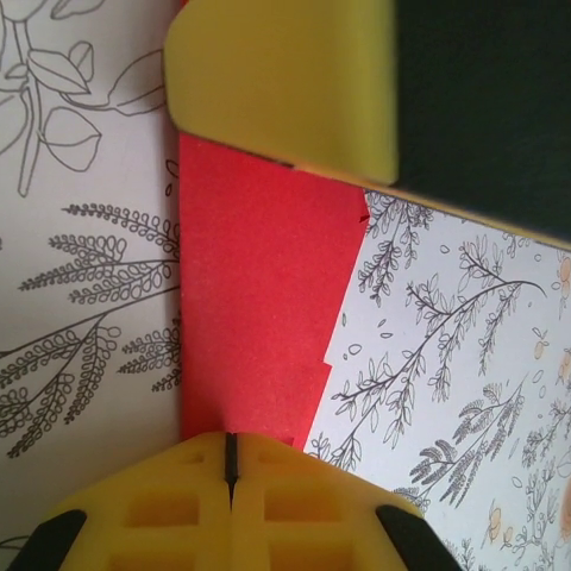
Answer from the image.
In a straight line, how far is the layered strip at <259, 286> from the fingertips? approx. 0.035 meters
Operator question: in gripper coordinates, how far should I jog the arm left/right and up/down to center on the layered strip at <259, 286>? right: 0.006 meters; up: 0.029 meters
